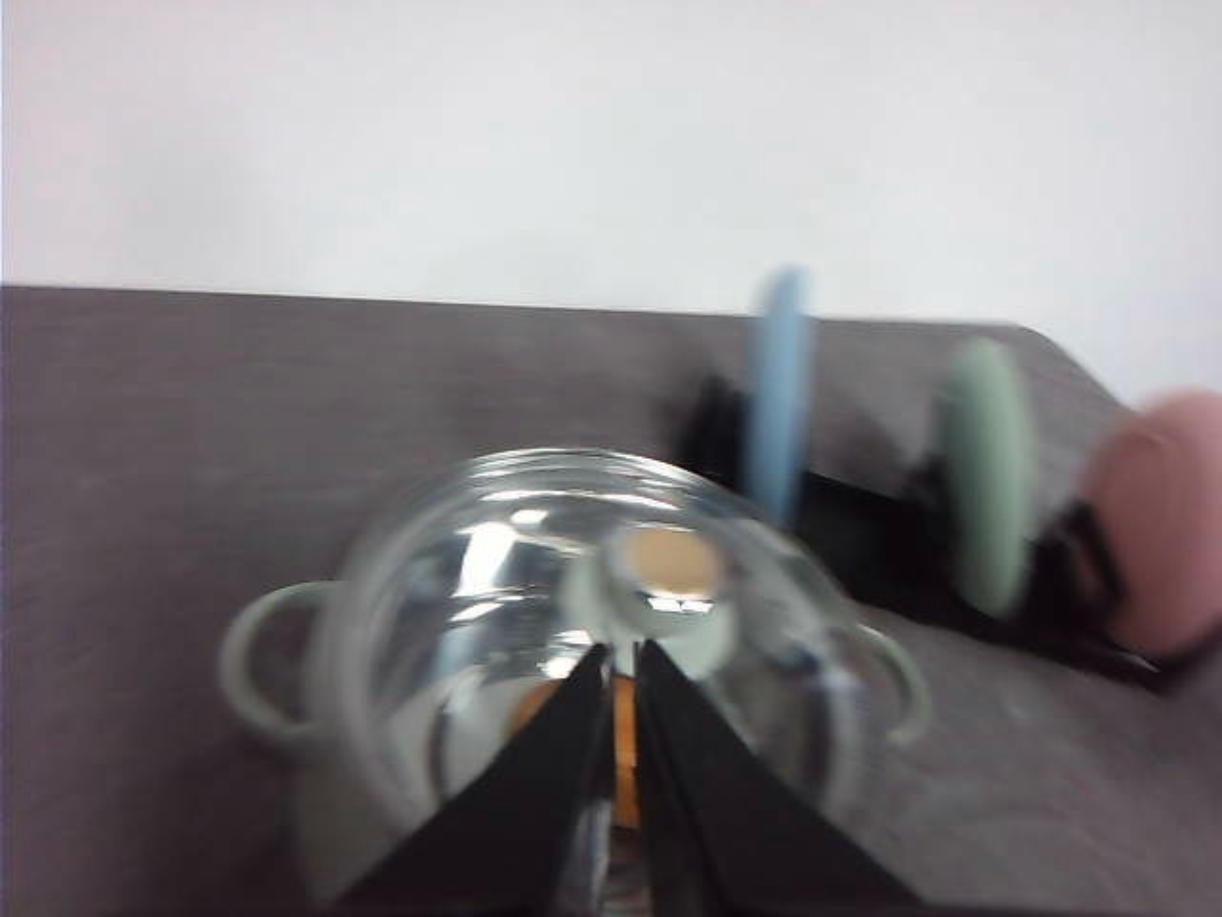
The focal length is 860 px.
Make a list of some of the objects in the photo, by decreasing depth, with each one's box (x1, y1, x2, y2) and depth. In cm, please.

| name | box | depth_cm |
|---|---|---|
| pink plate | [1083, 392, 1222, 657] | 60.9 |
| green plate | [936, 338, 1037, 617] | 55.6 |
| glass pot lid | [309, 449, 894, 831] | 44.2 |

